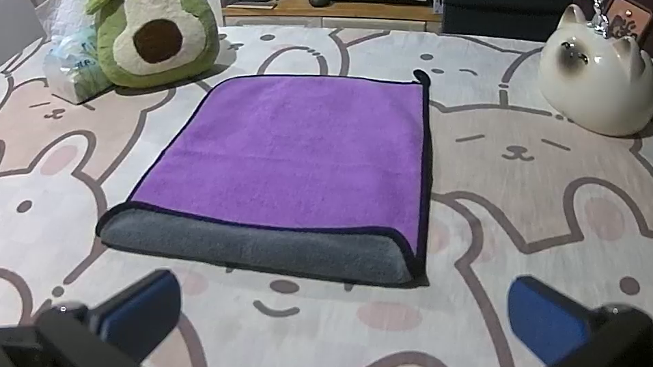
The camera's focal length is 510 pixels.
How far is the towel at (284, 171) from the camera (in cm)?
54.1
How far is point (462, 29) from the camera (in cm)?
138.6
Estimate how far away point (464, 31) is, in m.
1.39
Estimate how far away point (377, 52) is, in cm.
74.2
